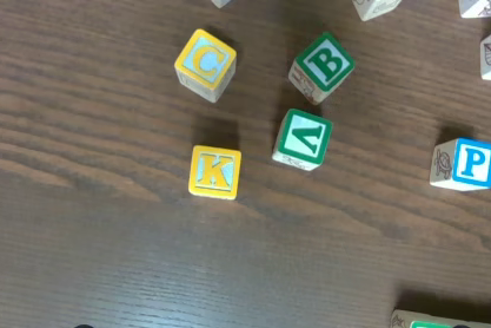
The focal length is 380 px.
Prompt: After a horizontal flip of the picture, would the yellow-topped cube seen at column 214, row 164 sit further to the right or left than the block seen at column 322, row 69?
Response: Right

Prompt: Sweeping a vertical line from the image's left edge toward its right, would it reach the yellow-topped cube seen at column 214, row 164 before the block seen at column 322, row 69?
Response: Yes

